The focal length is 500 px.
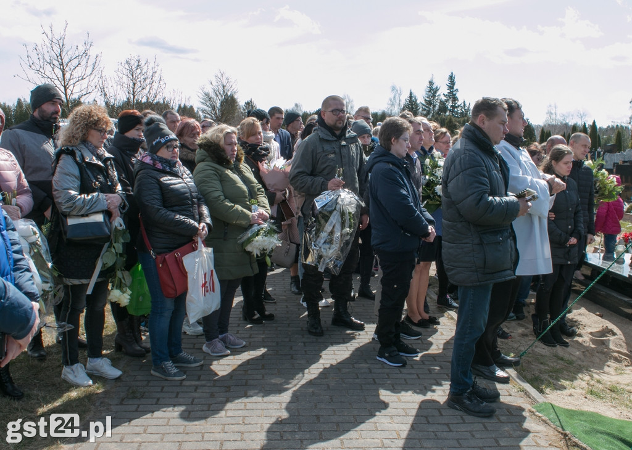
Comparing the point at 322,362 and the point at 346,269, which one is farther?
the point at 346,269

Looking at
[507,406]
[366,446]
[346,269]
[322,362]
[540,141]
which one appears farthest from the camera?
[540,141]

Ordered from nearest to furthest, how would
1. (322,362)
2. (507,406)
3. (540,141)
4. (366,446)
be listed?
(366,446) → (507,406) → (322,362) → (540,141)

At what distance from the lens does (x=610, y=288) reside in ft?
25.7

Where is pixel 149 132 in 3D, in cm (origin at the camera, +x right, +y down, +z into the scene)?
(-143, -80, 427)

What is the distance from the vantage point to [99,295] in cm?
428

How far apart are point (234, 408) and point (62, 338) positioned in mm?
1593

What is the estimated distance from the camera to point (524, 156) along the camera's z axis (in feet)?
15.1

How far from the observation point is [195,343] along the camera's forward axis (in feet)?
17.3

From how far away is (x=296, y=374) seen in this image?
4508 mm

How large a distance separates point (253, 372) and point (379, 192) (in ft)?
6.62

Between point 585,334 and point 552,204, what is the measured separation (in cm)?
192

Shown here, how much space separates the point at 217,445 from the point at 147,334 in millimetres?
2448

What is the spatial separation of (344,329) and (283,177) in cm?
193

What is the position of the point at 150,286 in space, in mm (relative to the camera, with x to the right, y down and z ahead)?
(-1448, 542, 4340)

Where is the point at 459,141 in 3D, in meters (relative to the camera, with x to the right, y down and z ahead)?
(1.13, -0.66, 3.90)

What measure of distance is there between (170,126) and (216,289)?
3369 mm

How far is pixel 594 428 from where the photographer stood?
151 inches

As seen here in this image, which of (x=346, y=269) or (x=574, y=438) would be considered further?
(x=346, y=269)

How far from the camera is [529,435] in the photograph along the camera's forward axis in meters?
3.62

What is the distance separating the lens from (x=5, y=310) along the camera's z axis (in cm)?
238

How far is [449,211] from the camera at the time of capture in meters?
3.89

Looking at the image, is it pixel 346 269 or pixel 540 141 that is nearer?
pixel 346 269
